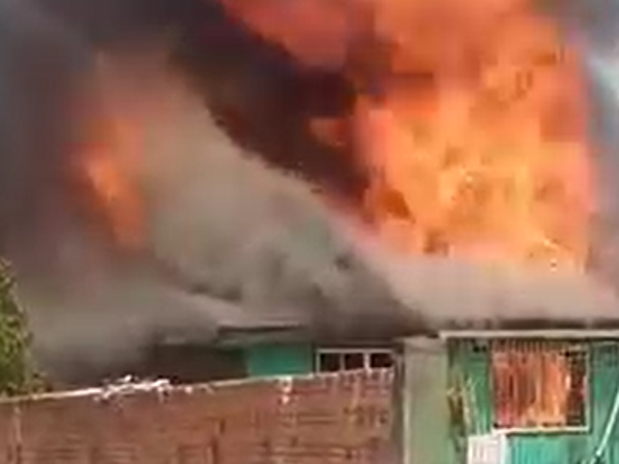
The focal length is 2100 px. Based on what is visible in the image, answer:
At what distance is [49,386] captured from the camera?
70.2 ft

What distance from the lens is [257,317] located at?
24.5 metres

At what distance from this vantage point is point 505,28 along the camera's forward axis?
900 inches

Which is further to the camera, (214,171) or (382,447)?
(214,171)

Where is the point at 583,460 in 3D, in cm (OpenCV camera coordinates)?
(177, 148, 1371)

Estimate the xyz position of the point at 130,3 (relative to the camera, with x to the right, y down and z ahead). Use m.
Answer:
(-1.96, -2.51, 23.10)

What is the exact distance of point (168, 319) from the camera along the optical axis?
24.3 metres

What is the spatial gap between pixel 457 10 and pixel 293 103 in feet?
7.73

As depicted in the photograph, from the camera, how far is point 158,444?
13007 mm

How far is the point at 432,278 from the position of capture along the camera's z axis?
23.5 meters

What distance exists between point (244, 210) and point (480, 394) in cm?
1309

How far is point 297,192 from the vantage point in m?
24.2

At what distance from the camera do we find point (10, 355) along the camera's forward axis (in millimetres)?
19431

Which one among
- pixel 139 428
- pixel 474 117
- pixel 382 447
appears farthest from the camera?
pixel 474 117

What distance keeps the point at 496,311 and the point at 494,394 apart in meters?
12.2

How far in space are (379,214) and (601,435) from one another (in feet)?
35.7

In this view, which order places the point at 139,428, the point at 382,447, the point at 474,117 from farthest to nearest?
the point at 474,117
the point at 139,428
the point at 382,447

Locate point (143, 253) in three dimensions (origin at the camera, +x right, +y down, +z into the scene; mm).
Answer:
(-1950, 255, 24604)

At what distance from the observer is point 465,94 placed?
23.0m

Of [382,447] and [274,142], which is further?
[274,142]

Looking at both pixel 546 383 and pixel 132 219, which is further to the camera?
pixel 132 219

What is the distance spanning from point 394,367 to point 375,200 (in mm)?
13786

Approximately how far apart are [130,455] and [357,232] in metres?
10.7
